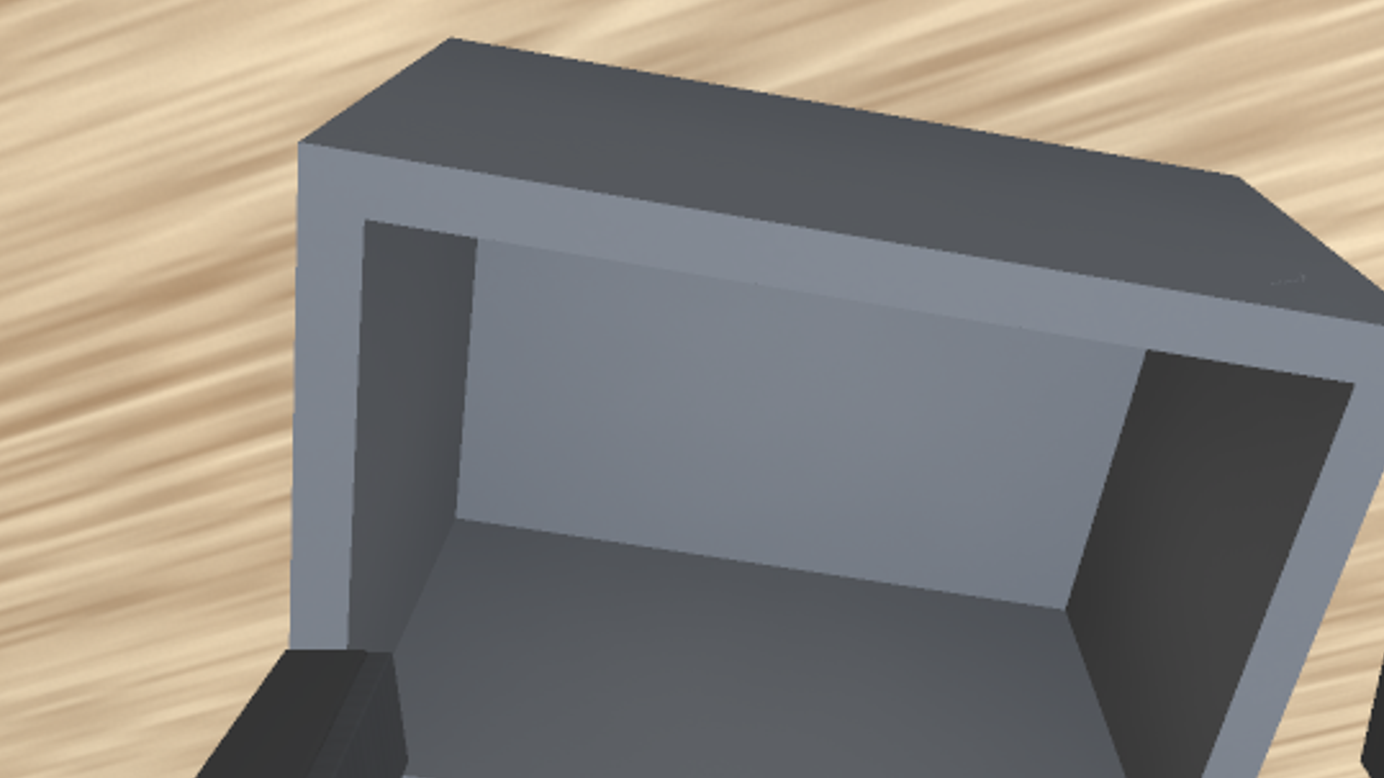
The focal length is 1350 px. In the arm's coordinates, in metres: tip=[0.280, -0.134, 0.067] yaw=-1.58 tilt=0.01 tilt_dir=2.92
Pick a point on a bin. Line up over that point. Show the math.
Bin: pixel (822, 476)
Where the gripper would land: (844, 369)
Error right in the picture ≈ -0.003 m
Error up in the picture ≈ -0.017 m
Picture right, in the arm's axes = (cos(yaw), sin(yaw)) = (cos(-1.58), sin(-1.58)) = (-0.009, -1.000)
Picture up, in the arm's axes = (-sin(yaw), cos(yaw)) = (1.000, -0.009)
Move = error right × picture right + error up × picture up = -0.003 × (-0.009, -1.000) + (-0.017) × (1.000, -0.009) = (-0.017, 0.003) m
Target = tip + move = (0.280, -0.134) + (-0.017, 0.003) = (0.263, -0.131) m
Length of the move = √((-0.017)² + 0.003²) = 0.017 m
Lined up before moving (within 0.02 m)? 0.017 < 0.02, so yes
